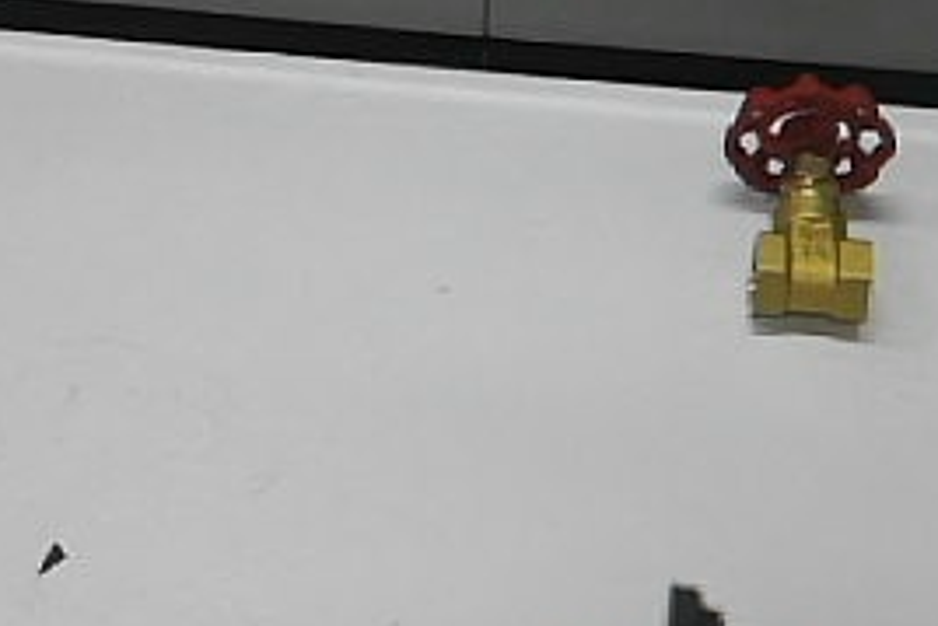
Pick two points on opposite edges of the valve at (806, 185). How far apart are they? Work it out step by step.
Physical span ≈ 7.3 cm
Edge pixels: (797, 312), (815, 78)
Span in pixels = √((815 − 797)² + (312 − 78)²) = 235 px
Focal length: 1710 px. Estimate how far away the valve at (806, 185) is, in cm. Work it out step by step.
Distance = focal length × physical span / span in pixels = 1710 × 7.3 / 235 = 53.1 cm
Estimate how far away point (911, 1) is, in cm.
57.1
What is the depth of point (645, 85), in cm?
59.7
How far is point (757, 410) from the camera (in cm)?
47.8
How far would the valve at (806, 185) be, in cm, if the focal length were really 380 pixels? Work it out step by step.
Distance = focal length × physical span / span in pixels = 380 × 7.3 / 235 = 11.8 cm
